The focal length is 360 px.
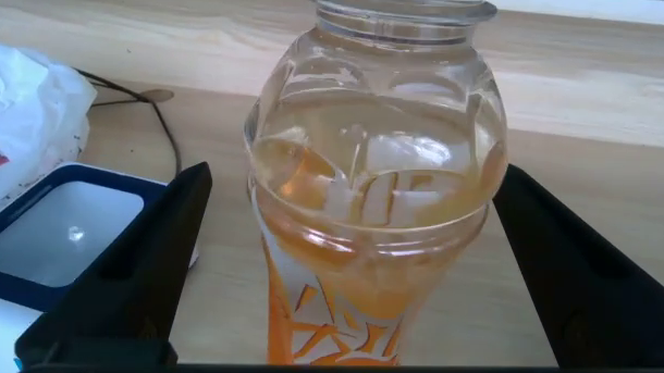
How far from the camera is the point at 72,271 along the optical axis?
0.602 feet

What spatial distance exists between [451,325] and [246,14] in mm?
426

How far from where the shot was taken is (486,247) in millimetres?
306

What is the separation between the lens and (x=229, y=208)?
0.322 metres

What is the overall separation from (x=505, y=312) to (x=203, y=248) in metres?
0.231

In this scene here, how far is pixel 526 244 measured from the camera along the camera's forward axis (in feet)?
0.340

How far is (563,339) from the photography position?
88 millimetres

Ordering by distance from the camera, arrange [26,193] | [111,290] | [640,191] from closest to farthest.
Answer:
[111,290] → [26,193] → [640,191]

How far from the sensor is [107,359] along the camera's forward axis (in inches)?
2.32

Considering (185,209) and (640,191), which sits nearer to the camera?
(185,209)

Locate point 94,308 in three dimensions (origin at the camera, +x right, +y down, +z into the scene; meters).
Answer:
(-0.045, 0.023, 0.067)

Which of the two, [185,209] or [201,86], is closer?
[185,209]

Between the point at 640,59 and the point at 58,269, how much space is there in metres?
0.574

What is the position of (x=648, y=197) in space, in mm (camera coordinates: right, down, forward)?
(330, 11, 380)

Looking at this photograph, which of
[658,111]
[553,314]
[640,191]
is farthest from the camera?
[658,111]

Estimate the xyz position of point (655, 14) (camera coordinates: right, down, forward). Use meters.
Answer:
(0.277, -0.148, 0.313)

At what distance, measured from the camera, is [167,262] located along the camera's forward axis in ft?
0.282

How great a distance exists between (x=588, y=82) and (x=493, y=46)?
12.3 centimetres

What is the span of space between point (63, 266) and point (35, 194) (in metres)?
0.068

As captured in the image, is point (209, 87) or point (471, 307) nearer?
point (471, 307)

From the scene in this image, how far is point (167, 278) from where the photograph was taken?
0.282ft

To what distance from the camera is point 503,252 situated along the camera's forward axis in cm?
30.3
